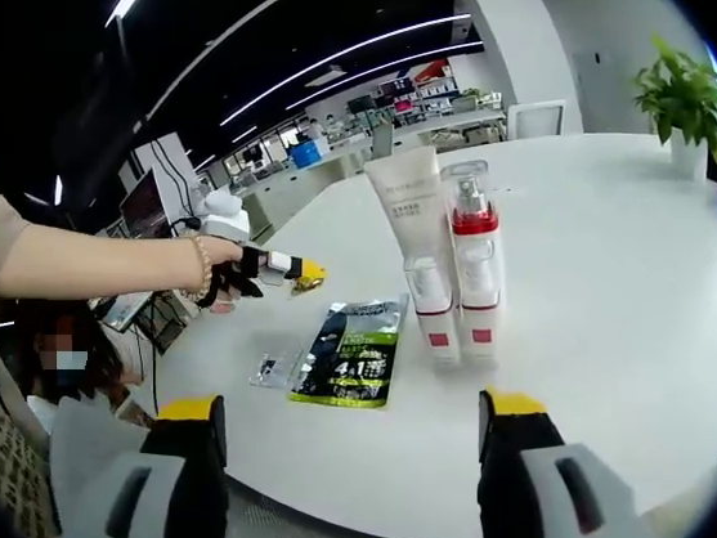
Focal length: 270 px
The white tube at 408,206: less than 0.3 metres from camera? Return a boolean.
true

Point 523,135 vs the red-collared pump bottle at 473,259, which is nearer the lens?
red-collared pump bottle at 473,259

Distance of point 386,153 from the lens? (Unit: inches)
77.0

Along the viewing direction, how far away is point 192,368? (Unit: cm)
38.7

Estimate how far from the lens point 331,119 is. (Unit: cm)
527.5

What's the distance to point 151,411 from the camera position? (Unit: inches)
12.5

